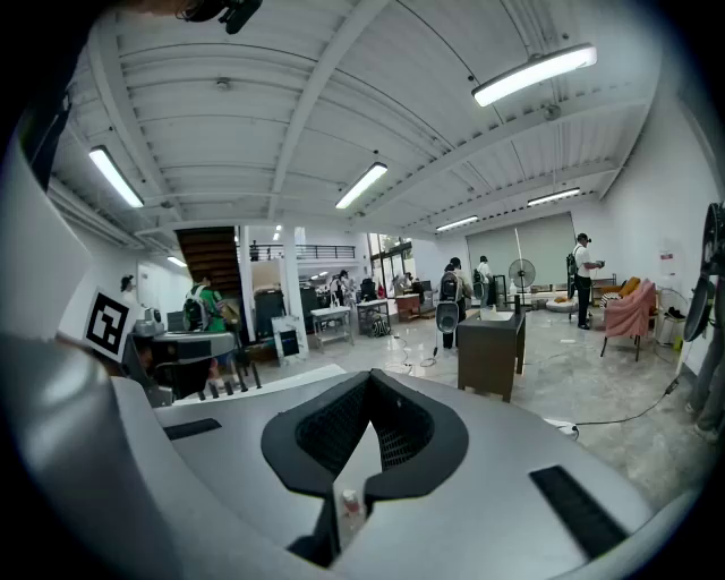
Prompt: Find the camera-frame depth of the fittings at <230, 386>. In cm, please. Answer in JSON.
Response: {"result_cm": 84}

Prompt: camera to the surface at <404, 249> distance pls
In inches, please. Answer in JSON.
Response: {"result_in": 215}

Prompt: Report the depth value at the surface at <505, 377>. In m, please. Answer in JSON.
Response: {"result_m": 1.00}

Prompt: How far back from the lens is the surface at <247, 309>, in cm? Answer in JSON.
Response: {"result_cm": 285}

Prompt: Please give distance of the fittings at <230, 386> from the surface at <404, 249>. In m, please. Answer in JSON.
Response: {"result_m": 5.40}

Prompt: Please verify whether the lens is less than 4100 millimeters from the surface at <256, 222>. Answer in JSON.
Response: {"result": true}

